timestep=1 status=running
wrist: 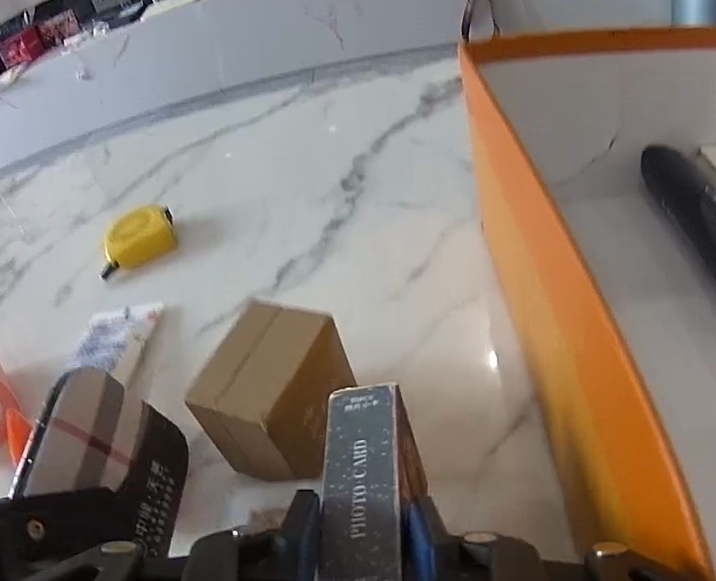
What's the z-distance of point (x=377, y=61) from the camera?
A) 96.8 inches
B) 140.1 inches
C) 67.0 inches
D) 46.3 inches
C
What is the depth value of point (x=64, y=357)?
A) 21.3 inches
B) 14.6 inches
B
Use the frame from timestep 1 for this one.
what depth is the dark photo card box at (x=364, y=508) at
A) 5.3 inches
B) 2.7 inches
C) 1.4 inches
A
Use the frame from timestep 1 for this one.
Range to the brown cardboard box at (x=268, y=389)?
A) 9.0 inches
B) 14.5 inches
A
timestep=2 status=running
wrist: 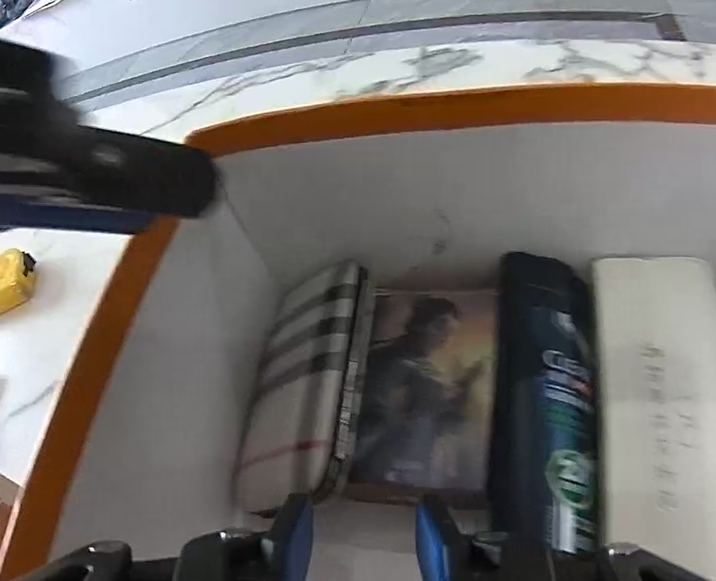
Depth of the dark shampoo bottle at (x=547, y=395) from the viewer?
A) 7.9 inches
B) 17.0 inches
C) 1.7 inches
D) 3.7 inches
A
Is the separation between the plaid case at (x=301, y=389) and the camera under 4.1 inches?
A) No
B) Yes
A
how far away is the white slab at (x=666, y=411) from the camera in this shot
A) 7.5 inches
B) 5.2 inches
A
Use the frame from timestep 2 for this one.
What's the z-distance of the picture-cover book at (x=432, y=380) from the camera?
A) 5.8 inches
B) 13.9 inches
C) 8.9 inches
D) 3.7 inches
C
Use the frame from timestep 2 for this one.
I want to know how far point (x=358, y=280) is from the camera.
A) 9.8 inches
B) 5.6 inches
A
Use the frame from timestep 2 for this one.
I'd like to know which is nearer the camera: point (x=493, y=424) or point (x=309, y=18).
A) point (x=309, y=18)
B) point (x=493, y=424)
B
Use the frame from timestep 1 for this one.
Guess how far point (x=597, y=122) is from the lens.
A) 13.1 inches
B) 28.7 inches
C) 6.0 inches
A
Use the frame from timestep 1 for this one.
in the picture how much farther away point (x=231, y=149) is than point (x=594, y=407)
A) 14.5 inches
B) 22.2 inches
A
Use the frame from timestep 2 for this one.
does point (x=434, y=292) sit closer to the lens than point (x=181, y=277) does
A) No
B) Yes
A
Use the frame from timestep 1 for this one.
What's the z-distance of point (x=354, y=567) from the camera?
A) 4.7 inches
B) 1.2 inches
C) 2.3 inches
A
